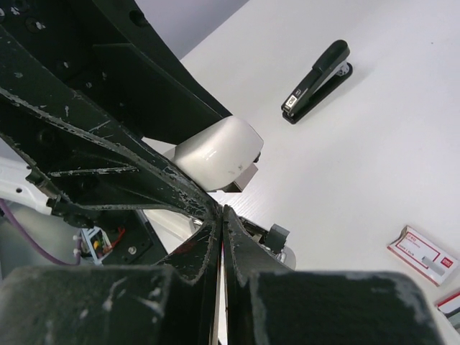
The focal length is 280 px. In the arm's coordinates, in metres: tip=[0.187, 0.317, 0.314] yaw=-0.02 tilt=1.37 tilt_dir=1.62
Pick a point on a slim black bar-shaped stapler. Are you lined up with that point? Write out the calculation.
Slim black bar-shaped stapler: at (331, 71)
Spot straight below the gripper: (223, 213)
Offset right in the picture ≈ 0.105 m
Offset up in the picture ≈ 0.321 m
Picture right, in the arm's axes = (cos(yaw), sin(yaw)) = (cos(-0.02), sin(-0.02)) = (1.000, -0.020)
Picture up, in the arm's axes = (-sin(yaw), cos(yaw)) = (0.020, 1.000)
Move = offset right × picture right + offset up × picture up = 0.105 × (1.000, -0.020) + 0.321 × (0.020, 1.000) = (0.111, 0.319) m
New position = tip + move = (0.187, 0.317) + (0.111, 0.319) = (0.298, 0.636) m
Distance to move = √(0.111² + 0.319²) = 0.338 m
Lined up (within 0.02 m)? 0.338 ≥ 0.02, so no
